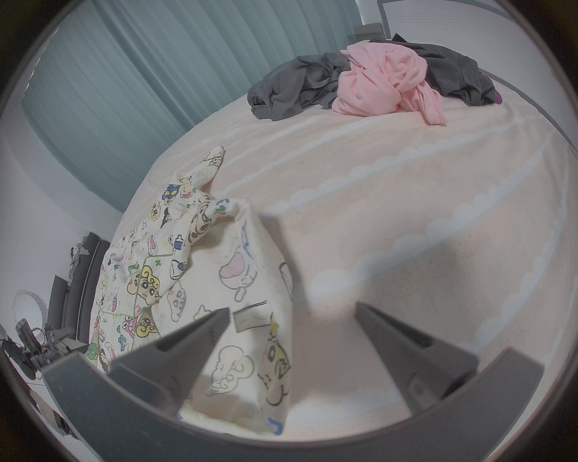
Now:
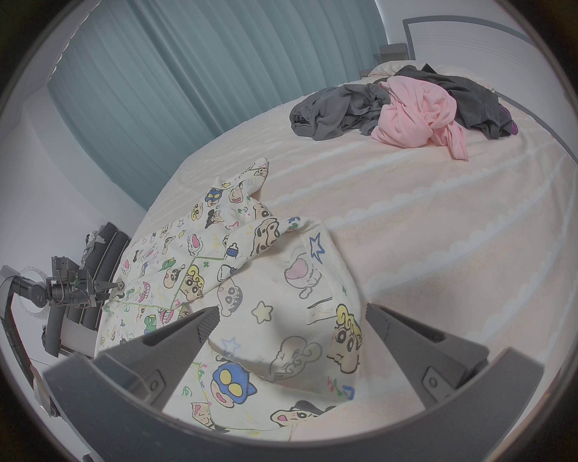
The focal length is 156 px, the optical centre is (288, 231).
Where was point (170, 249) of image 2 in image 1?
[135, 253]
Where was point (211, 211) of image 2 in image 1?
[166, 209]
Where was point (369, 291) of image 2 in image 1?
[315, 294]
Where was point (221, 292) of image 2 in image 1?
[171, 296]
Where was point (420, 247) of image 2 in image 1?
[384, 231]
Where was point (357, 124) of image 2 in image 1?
[319, 99]
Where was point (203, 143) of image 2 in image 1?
[176, 139]
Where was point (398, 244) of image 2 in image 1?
[354, 229]
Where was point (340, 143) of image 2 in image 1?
[298, 120]
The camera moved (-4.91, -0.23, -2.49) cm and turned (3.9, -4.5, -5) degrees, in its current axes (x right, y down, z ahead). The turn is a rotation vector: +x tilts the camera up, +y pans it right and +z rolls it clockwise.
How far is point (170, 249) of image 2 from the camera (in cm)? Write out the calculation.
In image 1: (135, 253)
Lens distortion: too large to triangulate
Depth: about 28.5 cm
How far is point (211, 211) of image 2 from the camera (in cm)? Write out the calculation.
In image 1: (166, 209)
Lens distortion: too large to triangulate
Depth: about 28.1 cm
